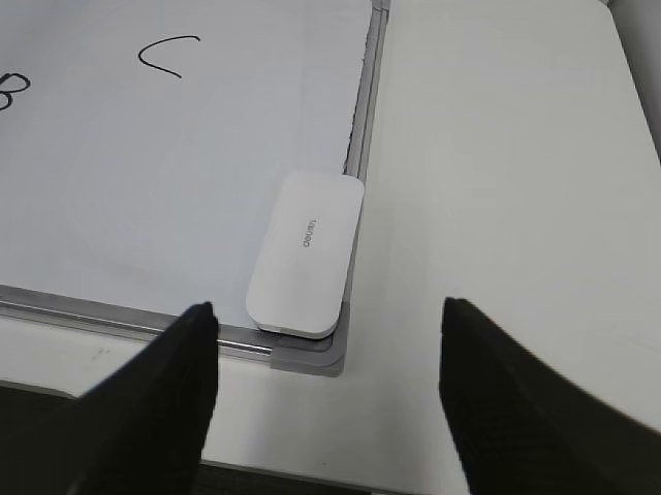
**Question:** Is the eraser at pixel (x=306, y=254) more than 200mm from where the picture was taken?
A. No
B. Yes
**Answer:** B.

**Question:** Is point (x=275, y=194) more than 500mm from where the picture was taken?
A. No
B. Yes
**Answer:** A.

**Question:** Is point (x=235, y=471) more than 200mm from where the picture was taken?
A. No
B. Yes
**Answer:** B.

